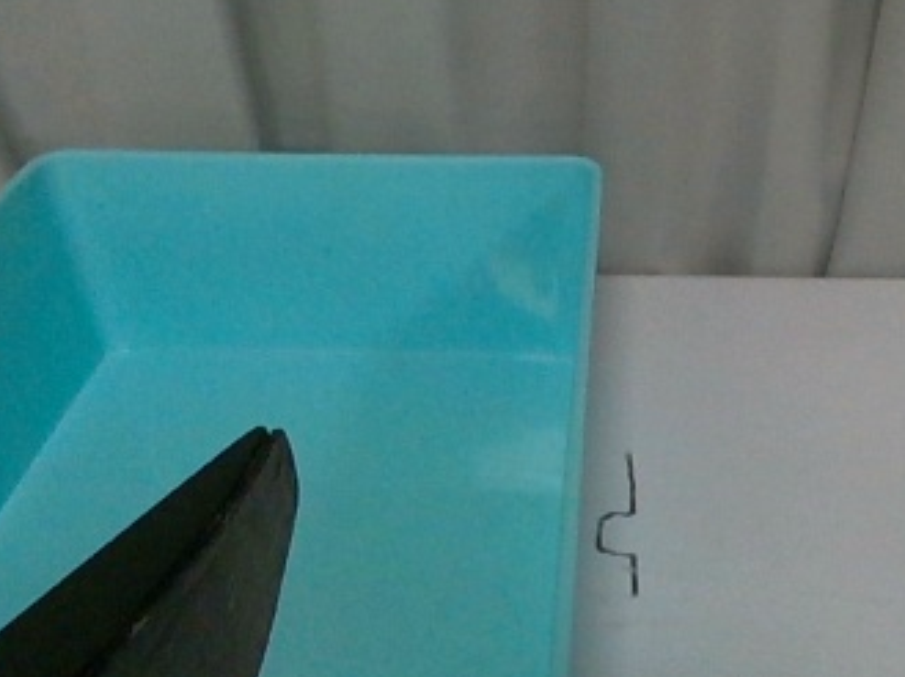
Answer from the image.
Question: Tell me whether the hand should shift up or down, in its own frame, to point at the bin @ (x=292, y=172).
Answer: The gripper should go down.

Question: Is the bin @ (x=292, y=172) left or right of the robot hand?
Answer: I'm going with left.

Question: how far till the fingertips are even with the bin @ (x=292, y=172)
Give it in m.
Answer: 0.333m forward.

